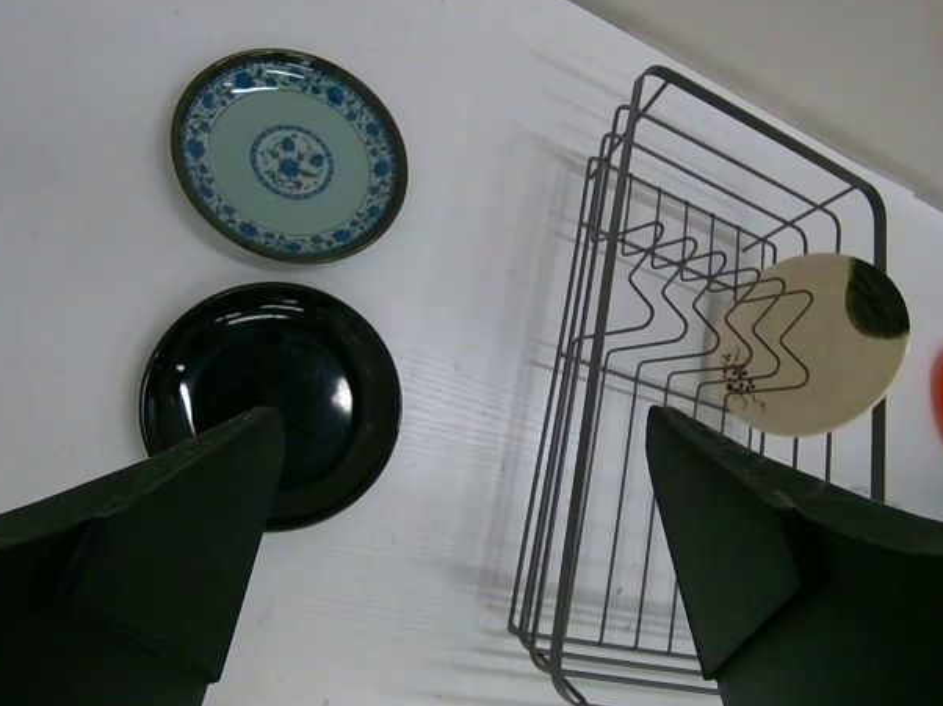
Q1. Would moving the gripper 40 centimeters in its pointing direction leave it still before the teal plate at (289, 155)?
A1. No

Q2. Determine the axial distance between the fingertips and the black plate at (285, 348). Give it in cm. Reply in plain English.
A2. Projected onto the approach axis, the distance from the fingertips to the black plate at (285, 348) comes to 16.4 centimeters.

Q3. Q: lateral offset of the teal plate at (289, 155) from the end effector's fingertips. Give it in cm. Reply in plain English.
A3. The off-center distance of the teal plate at (289, 155) from the gripper centerline is 12.4 centimeters left.

